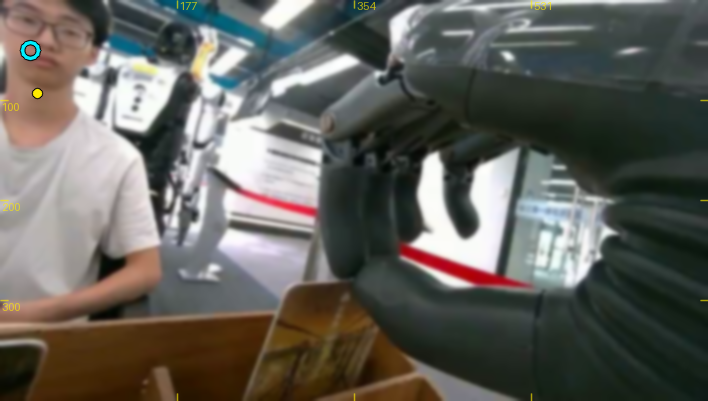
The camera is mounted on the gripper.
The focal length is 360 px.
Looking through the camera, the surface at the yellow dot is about 737 mm away.
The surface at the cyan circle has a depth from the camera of 697 mm.
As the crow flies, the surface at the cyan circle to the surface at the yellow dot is 86 mm.
